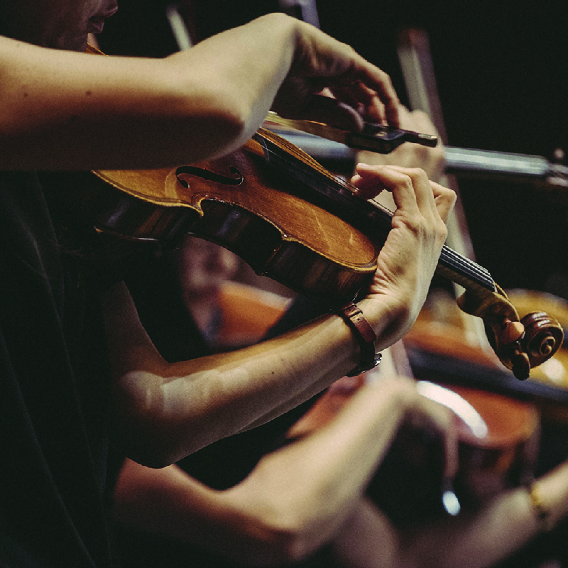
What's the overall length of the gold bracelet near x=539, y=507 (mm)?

Approximately 62 mm.

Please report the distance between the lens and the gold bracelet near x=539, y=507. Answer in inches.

Approximately 34.8 in.

